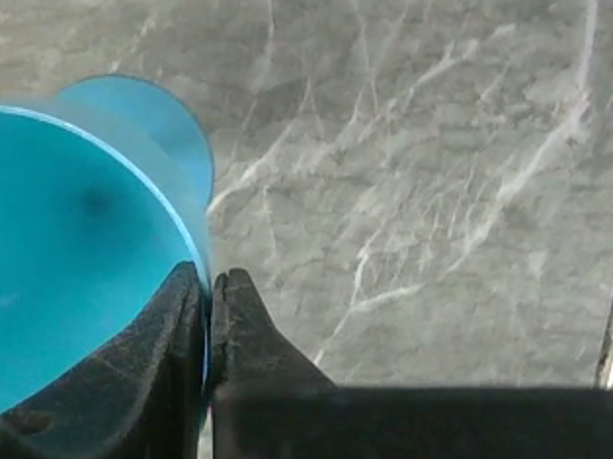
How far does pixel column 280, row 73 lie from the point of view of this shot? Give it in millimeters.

287 mm

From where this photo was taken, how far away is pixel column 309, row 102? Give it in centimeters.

29.2 cm

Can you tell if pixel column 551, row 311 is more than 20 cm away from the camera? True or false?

true

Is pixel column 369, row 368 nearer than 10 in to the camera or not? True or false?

false

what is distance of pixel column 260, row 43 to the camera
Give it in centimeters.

28.4 cm

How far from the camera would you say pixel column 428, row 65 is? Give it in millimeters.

294 mm

